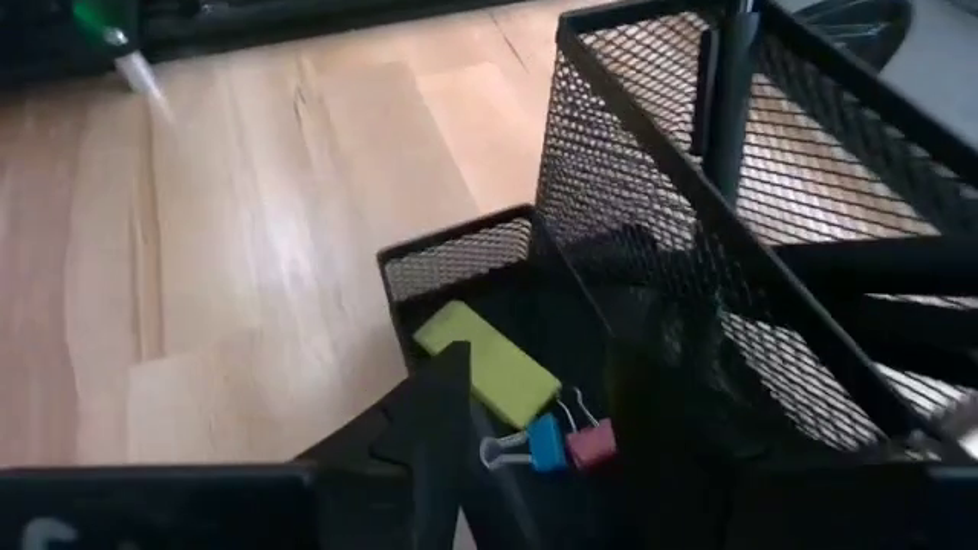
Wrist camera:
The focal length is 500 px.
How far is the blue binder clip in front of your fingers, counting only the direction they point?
Moving straight along its axis, the tool tip reaches the level of the blue binder clip after 2.8 cm.
